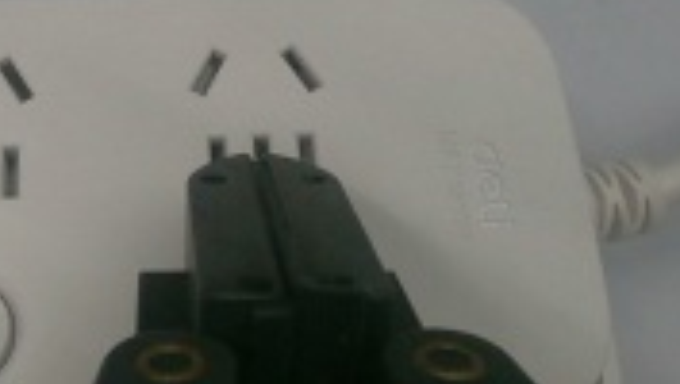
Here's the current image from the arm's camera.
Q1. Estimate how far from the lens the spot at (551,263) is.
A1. 12.6 centimetres

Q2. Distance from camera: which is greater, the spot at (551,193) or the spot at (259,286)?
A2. the spot at (551,193)

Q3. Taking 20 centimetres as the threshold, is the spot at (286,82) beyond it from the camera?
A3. no

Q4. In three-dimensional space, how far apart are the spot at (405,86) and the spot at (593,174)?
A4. 3.6 centimetres

